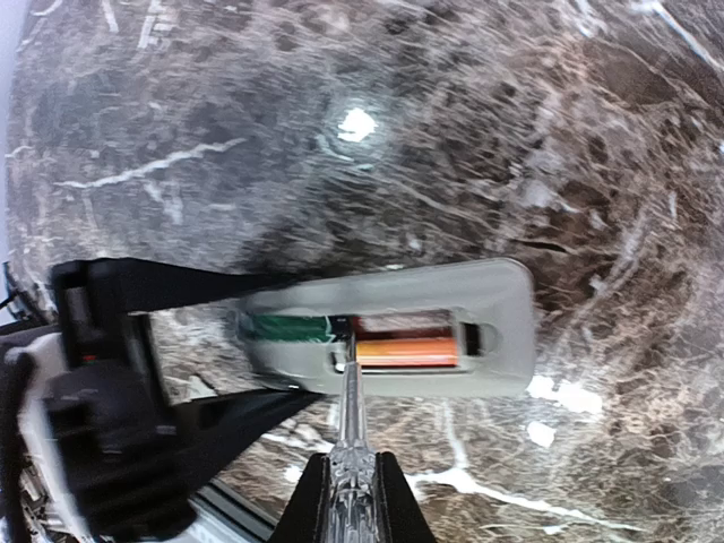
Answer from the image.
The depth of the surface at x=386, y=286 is 14.2 centimeters.
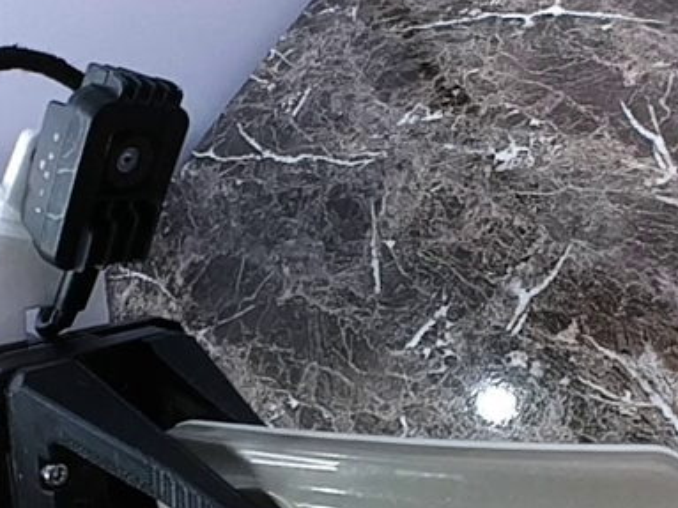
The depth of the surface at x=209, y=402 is 16.5 centimeters.
